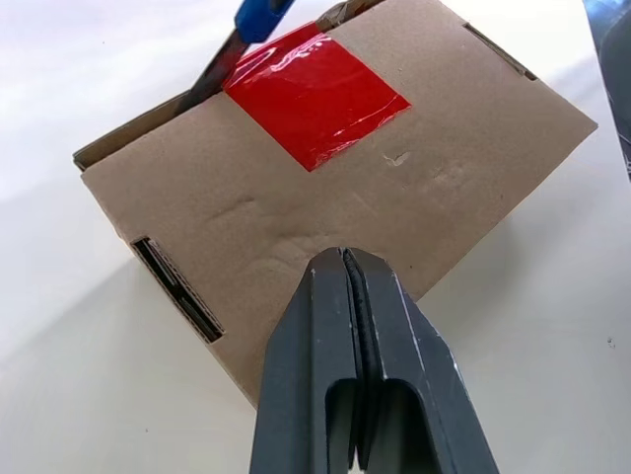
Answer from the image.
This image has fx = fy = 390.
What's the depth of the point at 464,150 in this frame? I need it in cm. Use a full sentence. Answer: From the look of it, the point at 464,150 is 12.8 centimeters from the camera.
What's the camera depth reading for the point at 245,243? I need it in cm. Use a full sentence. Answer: The estimated depth of the point at 245,243 from the camera is 10.6 centimeters.
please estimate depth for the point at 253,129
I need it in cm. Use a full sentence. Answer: The point at 253,129 appears at a camera distance of 12.4 centimeters.
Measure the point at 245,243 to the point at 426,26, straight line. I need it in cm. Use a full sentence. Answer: The direct distance between the point at 245,243 and the point at 426,26 works out to 11.5 centimeters.
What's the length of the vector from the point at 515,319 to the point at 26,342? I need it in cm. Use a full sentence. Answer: The Euclidean distance from the point at 515,319 to the point at 26,342 measures 18.9 centimeters.
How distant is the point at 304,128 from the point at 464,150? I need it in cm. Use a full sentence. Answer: The distance of the point at 464,150 from the point at 304,128 is about 5.3 centimeters.
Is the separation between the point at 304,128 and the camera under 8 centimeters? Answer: no
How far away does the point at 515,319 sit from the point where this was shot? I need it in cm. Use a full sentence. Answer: Seen from the camera, the point at 515,319 lies at a depth of 15.2 centimeters.
